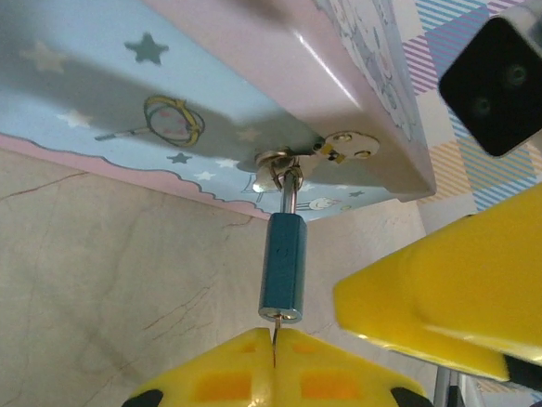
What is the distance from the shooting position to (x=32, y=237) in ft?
0.28

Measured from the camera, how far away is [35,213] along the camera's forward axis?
0.09 m

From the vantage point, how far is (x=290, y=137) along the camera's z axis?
91mm

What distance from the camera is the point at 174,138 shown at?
89mm

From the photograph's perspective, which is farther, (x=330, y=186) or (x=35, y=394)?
(x=330, y=186)

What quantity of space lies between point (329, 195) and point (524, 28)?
0.277 ft

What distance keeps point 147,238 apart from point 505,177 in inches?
23.82

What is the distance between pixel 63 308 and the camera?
0.09 metres

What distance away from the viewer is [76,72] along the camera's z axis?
65 mm

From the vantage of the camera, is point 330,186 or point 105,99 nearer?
point 105,99

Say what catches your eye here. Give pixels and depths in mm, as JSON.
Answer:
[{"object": "thin key", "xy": [276, 330], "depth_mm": 88}, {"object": "small blue padlock", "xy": [284, 261], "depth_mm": 91}, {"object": "pale blue cartoon tin", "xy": [167, 91], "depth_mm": 71}]

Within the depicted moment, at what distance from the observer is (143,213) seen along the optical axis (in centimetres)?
11.6

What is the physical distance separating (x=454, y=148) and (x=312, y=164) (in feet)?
1.86

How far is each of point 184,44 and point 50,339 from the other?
0.07 metres

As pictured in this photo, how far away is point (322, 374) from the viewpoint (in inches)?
2.78

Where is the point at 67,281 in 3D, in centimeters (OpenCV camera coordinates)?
(-5.1, 1.9, 9.1)

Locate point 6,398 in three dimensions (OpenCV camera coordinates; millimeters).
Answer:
(-55, 40, 74)

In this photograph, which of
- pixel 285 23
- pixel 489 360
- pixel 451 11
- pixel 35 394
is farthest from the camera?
pixel 451 11
